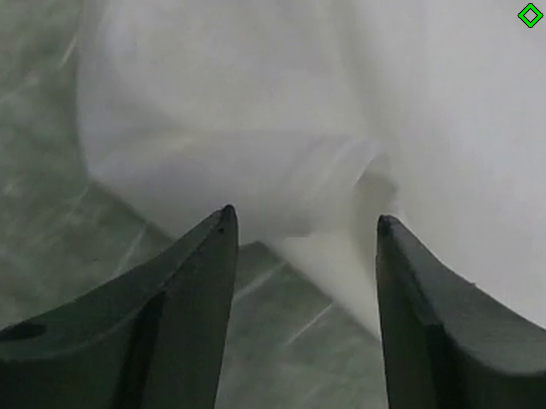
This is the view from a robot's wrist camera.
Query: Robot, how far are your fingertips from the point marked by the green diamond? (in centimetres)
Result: 15.8 cm
